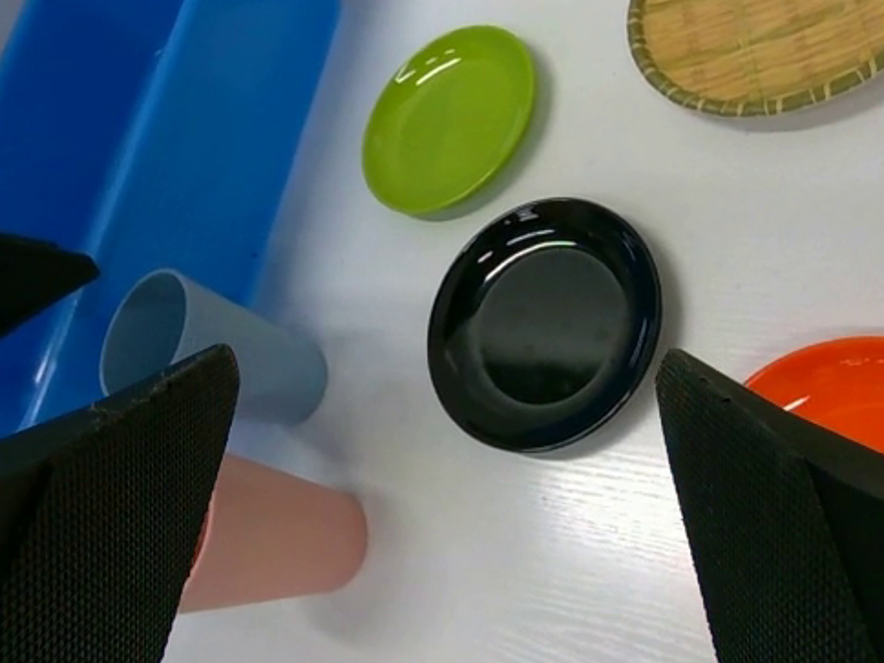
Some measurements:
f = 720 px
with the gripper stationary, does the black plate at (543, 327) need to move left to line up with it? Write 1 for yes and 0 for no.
1
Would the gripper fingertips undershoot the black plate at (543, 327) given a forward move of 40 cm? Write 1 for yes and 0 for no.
0
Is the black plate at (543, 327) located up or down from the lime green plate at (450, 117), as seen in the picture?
down
